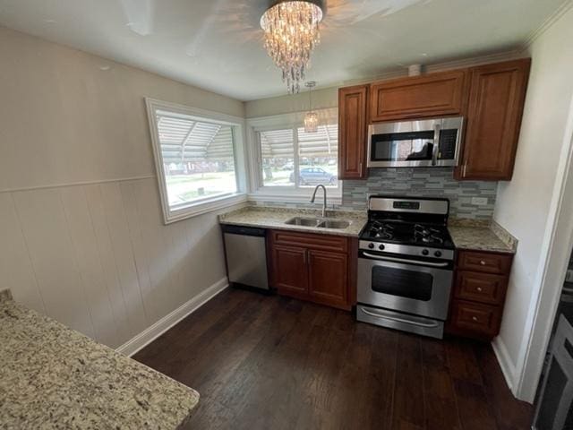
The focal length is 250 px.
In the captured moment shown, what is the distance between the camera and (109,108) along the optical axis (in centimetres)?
192

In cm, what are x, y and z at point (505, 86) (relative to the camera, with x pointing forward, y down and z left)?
(193, -99, -168)

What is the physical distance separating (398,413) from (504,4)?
8.11ft

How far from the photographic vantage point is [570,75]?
1357 mm

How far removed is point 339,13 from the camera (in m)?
1.42

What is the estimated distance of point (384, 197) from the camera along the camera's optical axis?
2.69 meters

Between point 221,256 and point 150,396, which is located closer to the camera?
point 150,396

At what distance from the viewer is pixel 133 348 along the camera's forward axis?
2.18 metres

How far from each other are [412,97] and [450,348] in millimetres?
2174

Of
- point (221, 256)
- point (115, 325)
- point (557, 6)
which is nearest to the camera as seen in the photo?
point (557, 6)

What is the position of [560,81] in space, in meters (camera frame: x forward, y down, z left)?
(1.47, -0.78, -1.59)

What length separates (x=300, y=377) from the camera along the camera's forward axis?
1.89 meters

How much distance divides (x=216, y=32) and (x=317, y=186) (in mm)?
1777

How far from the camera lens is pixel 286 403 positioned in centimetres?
169

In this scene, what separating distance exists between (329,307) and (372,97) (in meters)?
2.17

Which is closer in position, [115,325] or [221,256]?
[115,325]

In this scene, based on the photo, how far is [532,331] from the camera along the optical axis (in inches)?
61.2

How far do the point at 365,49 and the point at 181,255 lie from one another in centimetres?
249

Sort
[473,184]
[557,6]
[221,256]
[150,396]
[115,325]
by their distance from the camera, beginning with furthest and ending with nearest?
[221,256]
[473,184]
[115,325]
[557,6]
[150,396]

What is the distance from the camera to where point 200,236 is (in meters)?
2.84

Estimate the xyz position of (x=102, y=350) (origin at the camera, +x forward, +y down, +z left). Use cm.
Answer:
(98, 53, 72)

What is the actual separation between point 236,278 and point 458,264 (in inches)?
92.5

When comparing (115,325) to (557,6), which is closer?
(557,6)
